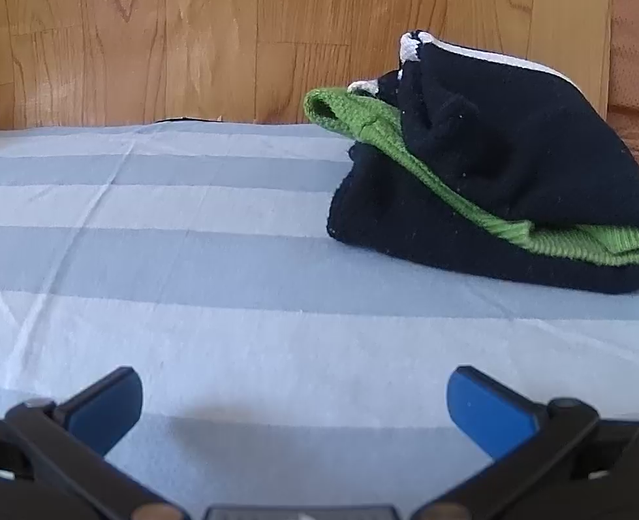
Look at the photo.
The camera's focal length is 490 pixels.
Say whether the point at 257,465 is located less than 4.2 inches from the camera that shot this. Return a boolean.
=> False
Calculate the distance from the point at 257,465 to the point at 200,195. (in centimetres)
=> Just about 18 centimetres.
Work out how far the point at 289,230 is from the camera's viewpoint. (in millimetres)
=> Approximately 253 millimetres.
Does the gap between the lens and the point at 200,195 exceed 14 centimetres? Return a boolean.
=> True
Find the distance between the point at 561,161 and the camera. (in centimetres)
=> 28 centimetres, roughly.
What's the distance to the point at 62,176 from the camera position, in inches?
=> The depth is 12 inches.
